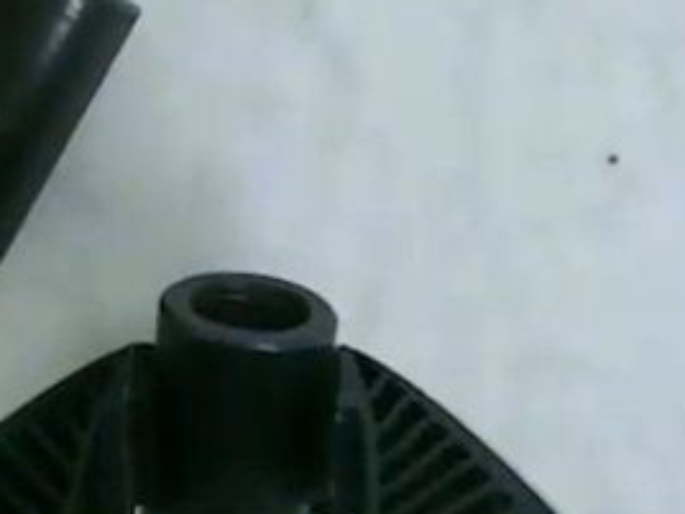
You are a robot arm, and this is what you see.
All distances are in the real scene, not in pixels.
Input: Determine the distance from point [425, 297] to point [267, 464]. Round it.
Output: 4 cm
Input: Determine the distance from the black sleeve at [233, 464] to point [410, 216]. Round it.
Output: 4 cm
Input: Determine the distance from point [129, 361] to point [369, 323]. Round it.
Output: 3 cm
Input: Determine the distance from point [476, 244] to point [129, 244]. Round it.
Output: 4 cm
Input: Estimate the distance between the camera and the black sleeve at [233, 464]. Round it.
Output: 12 cm
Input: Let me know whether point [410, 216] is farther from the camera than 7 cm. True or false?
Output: True
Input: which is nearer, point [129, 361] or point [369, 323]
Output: Point [129, 361]
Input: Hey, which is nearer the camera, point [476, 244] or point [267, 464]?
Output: Point [267, 464]
